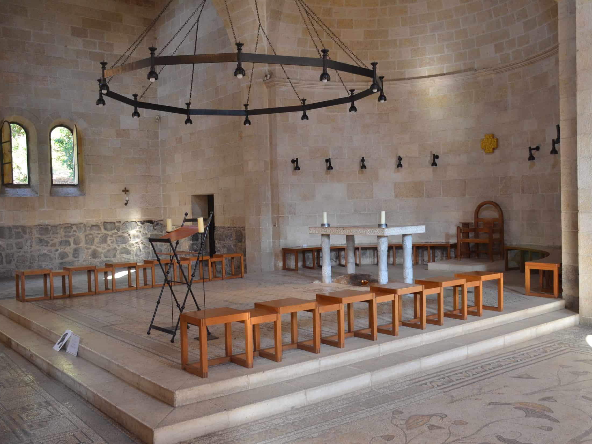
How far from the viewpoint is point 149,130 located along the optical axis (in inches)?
497

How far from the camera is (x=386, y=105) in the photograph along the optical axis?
10234 mm

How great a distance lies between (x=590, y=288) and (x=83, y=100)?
10.5 metres

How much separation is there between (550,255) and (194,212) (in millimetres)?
7524

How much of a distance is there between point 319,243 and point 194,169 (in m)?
3.51

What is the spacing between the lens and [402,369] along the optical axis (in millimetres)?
4316

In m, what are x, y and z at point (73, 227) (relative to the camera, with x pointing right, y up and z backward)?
(-4.87, -0.12, -11.49)

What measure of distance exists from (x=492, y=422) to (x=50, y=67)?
36.8 ft

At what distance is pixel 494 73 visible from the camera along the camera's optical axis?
30.0ft

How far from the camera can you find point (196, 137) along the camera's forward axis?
11747 mm

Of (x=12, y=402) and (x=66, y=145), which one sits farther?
(x=66, y=145)

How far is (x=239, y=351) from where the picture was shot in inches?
177

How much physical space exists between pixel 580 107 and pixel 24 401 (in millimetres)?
5990

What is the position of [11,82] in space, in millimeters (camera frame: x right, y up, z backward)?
(-5794, 2834, -10742)

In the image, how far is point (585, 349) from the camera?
16.2ft

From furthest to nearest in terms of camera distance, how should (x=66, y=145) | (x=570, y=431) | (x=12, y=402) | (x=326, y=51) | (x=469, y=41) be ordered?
1. (x=66, y=145)
2. (x=469, y=41)
3. (x=326, y=51)
4. (x=12, y=402)
5. (x=570, y=431)

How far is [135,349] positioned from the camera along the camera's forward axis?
4621mm

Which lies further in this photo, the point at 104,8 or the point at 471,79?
the point at 104,8

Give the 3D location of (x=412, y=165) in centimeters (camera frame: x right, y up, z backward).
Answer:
(227, 110, -1010)

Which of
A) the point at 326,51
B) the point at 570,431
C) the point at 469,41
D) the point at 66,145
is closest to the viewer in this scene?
the point at 570,431

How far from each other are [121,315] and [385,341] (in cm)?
315

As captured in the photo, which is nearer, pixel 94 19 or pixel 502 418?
pixel 502 418

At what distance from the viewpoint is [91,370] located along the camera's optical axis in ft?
14.7
